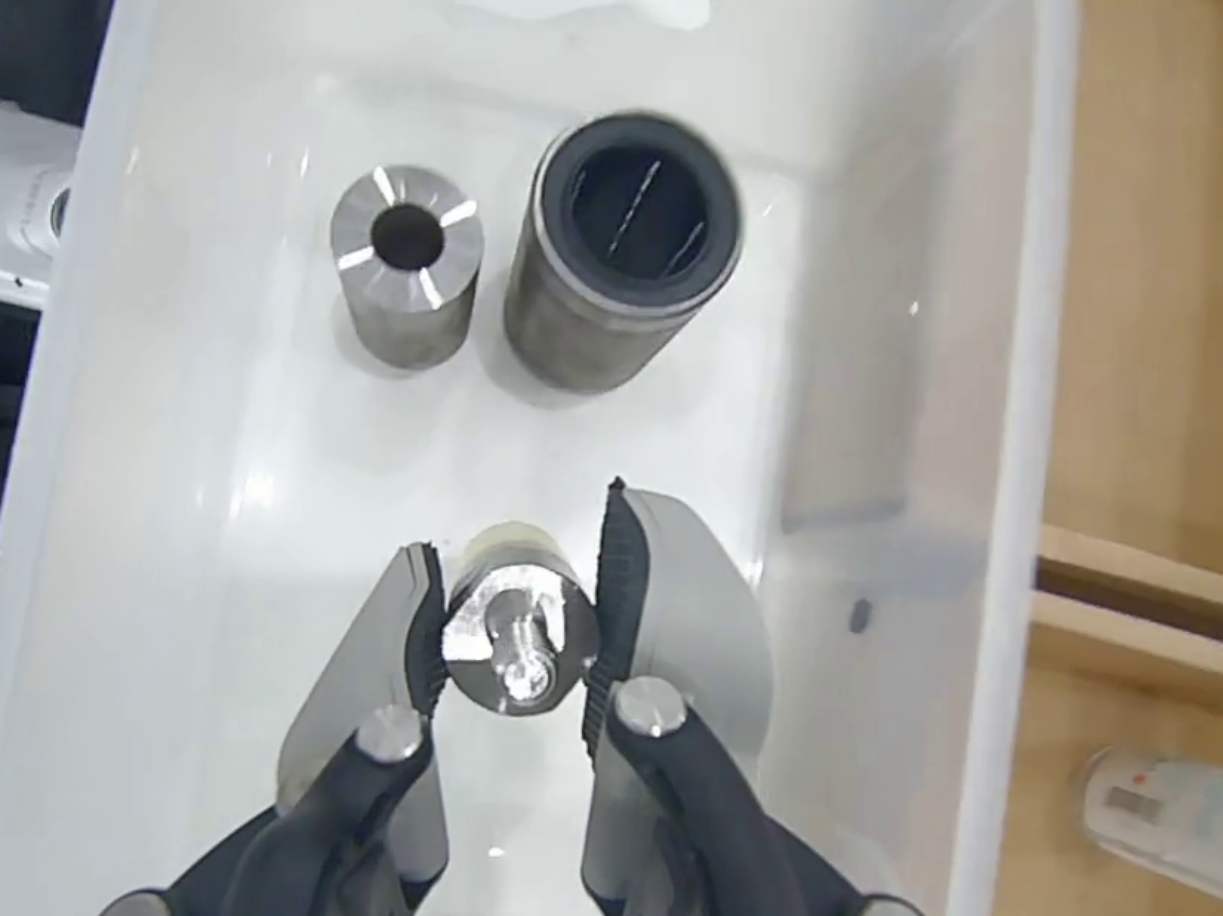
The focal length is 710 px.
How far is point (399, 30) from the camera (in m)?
0.208
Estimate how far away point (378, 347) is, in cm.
21.0
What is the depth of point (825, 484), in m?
0.217
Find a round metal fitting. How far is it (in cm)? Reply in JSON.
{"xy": [409, 237], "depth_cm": 18.1}
